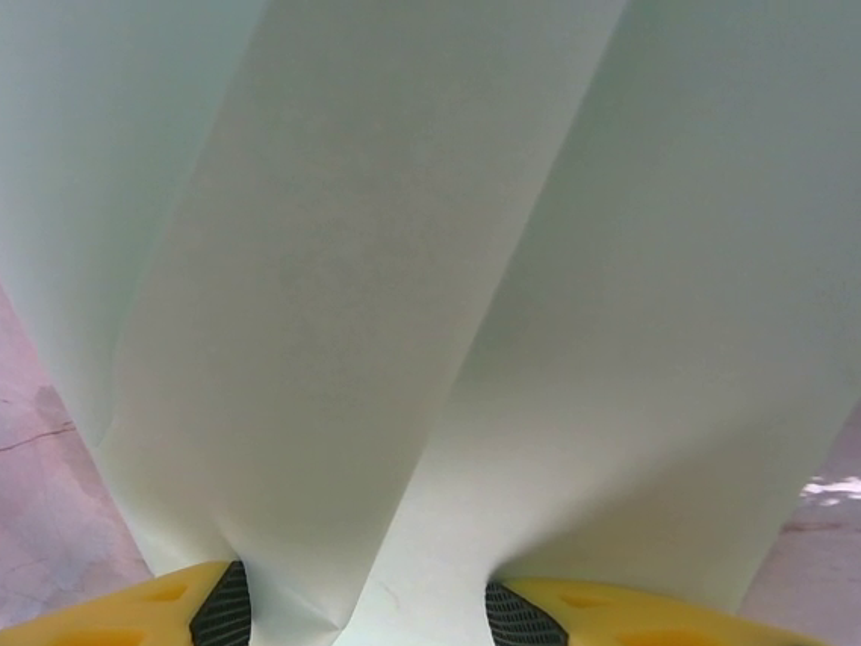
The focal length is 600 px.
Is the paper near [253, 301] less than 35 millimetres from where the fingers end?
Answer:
no
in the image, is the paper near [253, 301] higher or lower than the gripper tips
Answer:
higher
